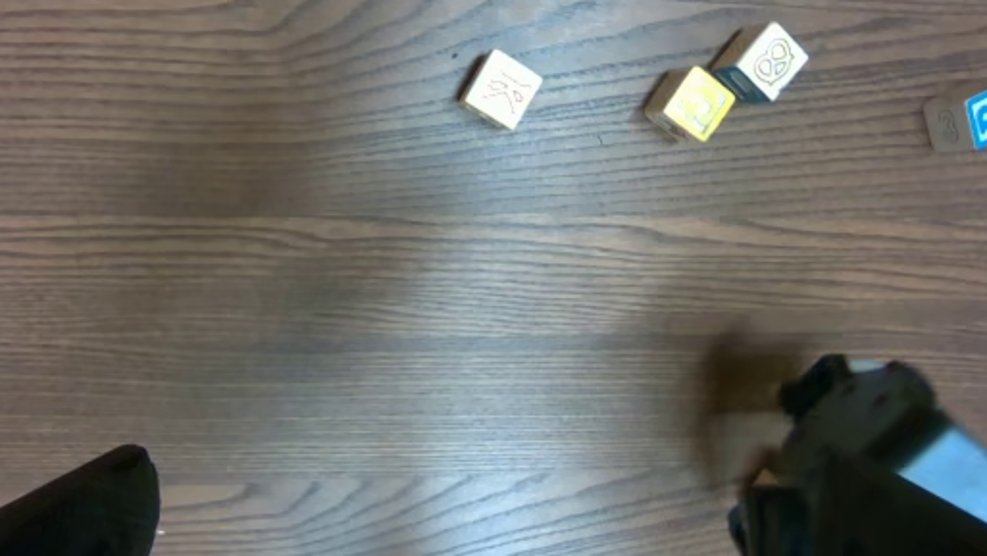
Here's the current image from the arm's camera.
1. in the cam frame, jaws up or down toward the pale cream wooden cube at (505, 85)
Up in the wrist-cam view.
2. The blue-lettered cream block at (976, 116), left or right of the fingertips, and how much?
For the blue-lettered cream block at (976, 116): 11.1 inches to the right.
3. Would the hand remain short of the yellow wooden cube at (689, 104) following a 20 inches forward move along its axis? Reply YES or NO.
NO.
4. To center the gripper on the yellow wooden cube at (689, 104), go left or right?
The yellow wooden cube at (689, 104)? right.
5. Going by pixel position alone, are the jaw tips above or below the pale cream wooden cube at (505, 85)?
In the photo, the jaw tips are below the pale cream wooden cube at (505, 85).
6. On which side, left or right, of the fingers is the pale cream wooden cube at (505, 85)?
Right, I think.
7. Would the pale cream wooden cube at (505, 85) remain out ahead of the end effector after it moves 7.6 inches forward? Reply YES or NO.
YES.
